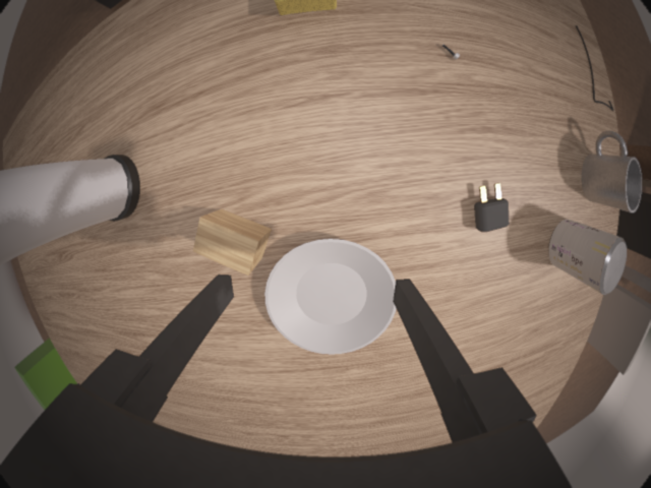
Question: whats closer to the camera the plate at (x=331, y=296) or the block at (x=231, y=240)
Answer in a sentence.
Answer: The nearer to the camera, of the plate at (x=331, y=296) and the block at (x=231, y=240), is the block.

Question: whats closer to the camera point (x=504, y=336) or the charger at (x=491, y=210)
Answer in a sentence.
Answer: The nearer to the camera, of point (x=504, y=336) and the charger at (x=491, y=210), is the charger at (x=491, y=210).

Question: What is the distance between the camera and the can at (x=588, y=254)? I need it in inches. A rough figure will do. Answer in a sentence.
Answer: In this image, the depth of the can at (x=588, y=254) is roughly 7 in.

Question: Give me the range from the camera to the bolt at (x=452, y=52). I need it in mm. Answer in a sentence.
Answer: Looking through the camera, the bolt at (x=452, y=52) is about 190 mm away.

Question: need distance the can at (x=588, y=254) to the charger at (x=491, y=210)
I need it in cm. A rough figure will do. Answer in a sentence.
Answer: Measured point to point, the can at (x=588, y=254) and the charger at (x=491, y=210) are 15 cm apart.

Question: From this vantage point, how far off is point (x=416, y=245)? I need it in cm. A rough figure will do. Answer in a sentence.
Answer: From where the picture was taken, point (x=416, y=245) is about 26 cm away.

